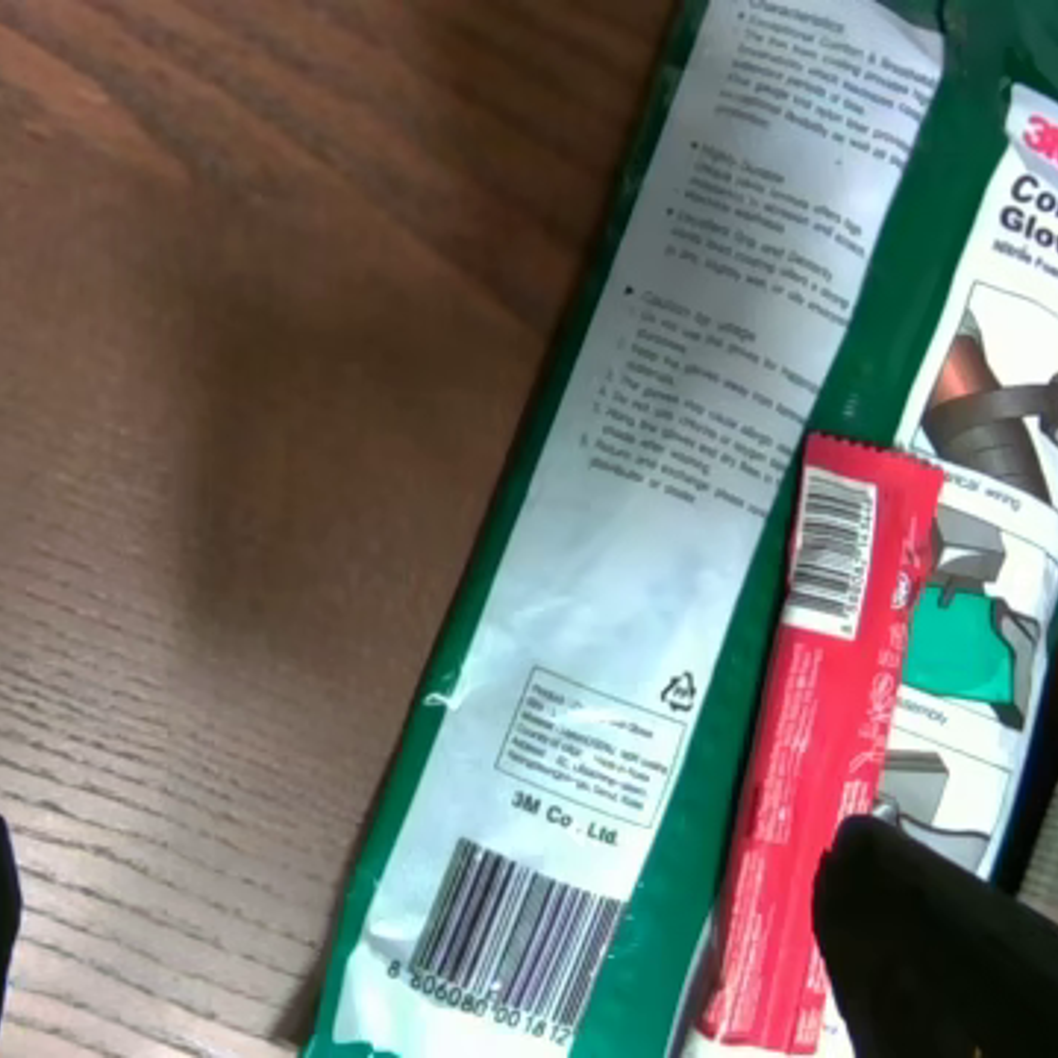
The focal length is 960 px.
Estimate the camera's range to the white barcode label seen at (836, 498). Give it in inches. 7.7 inches
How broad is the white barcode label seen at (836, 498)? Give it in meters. 0.015 meters
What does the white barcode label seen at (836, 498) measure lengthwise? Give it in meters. 0.032 meters
